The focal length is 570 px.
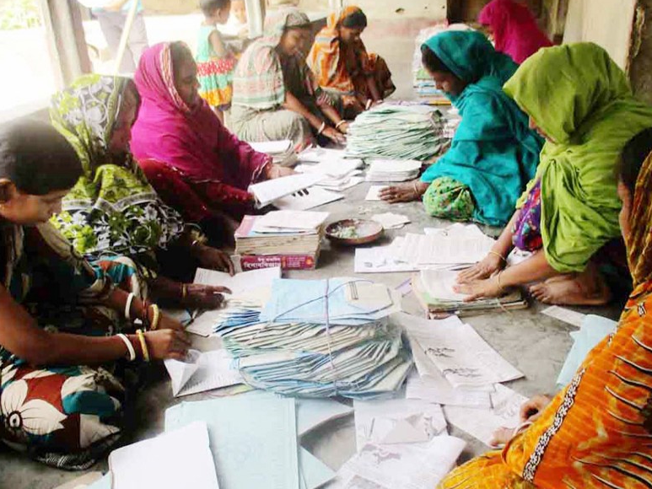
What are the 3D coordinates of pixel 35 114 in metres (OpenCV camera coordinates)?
(-1.32, -0.59, 2.60)

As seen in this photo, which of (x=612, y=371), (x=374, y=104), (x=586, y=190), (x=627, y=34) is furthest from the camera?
(x=374, y=104)

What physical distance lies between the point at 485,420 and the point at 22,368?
121cm

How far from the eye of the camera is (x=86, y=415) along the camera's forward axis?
143 centimetres

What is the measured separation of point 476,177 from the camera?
2.65m

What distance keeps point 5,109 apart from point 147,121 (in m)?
0.62

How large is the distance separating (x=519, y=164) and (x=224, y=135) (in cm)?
157

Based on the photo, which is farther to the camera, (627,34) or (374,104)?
(374,104)

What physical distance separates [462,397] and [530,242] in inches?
31.0

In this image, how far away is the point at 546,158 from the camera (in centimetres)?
199

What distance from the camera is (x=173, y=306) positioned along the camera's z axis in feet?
6.94

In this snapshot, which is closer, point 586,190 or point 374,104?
point 586,190

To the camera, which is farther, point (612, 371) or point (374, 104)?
point (374, 104)

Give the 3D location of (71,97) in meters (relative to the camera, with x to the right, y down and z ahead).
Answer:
(-0.91, -0.53, 2.05)

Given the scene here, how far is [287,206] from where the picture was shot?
291 cm

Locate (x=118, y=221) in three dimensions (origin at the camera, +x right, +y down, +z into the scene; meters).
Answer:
(-0.78, -0.09, 2.14)

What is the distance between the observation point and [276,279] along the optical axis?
176 centimetres

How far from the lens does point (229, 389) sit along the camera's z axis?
1639 millimetres

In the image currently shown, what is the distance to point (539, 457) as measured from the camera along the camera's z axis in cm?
95

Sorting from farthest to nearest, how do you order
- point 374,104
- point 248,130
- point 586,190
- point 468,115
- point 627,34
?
point 374,104
point 248,130
point 468,115
point 627,34
point 586,190

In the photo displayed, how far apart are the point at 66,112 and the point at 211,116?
3.51ft

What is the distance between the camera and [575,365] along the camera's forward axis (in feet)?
5.16

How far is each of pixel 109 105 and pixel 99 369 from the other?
98 cm
